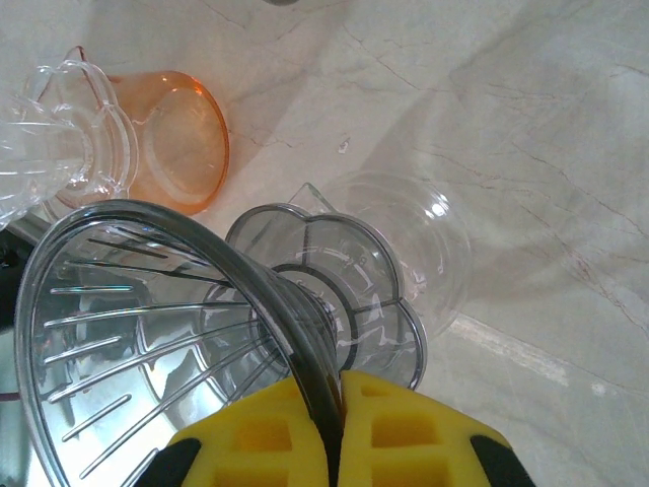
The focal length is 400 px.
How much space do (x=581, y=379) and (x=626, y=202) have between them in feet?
0.315

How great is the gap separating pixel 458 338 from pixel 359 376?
6.70 inches

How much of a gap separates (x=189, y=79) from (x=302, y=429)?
0.282 meters

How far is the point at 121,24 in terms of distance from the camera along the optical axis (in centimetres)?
31.0

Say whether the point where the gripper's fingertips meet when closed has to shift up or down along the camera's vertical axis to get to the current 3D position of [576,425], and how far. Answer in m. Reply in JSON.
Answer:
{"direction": "down", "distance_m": 0.064}

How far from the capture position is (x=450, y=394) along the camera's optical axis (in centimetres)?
24.7

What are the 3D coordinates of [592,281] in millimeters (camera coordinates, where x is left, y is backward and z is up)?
(-139, -200, -19)

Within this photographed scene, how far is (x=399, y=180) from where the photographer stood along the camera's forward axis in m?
0.235

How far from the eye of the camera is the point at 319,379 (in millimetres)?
71

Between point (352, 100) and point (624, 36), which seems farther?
point (352, 100)

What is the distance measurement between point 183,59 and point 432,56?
0.181 metres

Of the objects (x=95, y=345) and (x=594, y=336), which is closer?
(x=95, y=345)

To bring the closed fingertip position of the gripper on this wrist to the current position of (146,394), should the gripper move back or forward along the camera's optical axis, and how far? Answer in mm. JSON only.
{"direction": "forward", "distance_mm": 53}

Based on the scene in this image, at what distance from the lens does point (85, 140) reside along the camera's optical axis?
0.671 ft

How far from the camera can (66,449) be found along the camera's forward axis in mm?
133

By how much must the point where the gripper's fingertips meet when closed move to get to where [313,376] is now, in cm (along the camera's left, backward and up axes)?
(0.3, 2.2, 1.2)

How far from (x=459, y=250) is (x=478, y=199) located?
30mm

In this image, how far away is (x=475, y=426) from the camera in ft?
0.215

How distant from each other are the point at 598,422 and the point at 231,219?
26.0cm

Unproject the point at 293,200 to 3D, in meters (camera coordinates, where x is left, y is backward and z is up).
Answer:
(0.018, -0.271, 0.030)

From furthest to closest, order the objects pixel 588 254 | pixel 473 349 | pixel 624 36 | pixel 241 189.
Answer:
pixel 241 189 → pixel 473 349 → pixel 588 254 → pixel 624 36

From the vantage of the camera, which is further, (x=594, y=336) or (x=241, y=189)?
(x=241, y=189)

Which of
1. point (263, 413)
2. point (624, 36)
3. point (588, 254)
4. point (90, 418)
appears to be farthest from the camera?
point (588, 254)

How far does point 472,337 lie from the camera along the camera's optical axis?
0.769 feet

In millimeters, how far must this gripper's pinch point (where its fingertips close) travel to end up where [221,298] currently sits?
71

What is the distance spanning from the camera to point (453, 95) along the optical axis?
21.2 centimetres

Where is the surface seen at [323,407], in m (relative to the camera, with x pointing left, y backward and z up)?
(-0.001, -0.070, -0.029)
